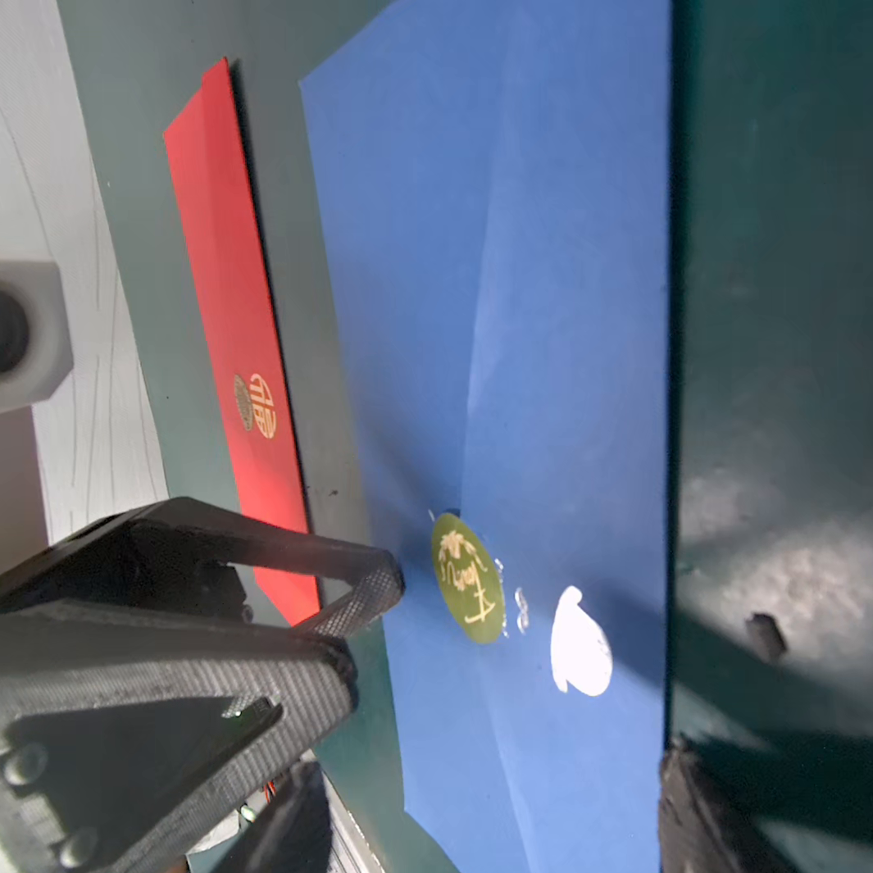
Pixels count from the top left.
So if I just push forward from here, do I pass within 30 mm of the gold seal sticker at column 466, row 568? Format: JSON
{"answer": true}
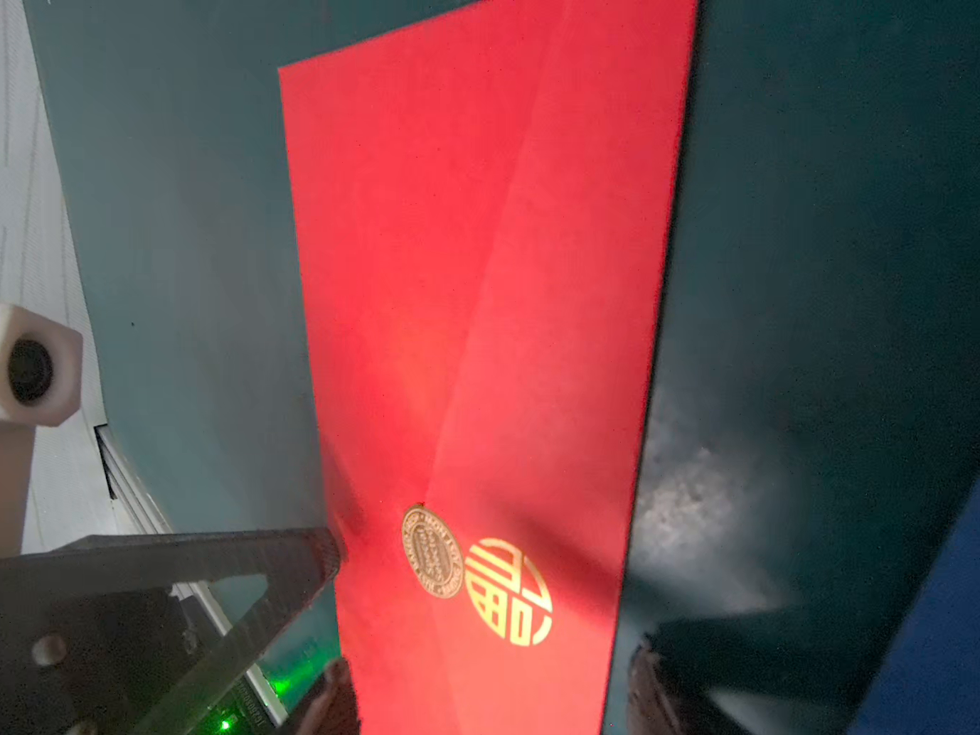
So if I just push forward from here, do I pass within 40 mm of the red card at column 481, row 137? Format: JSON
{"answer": false}
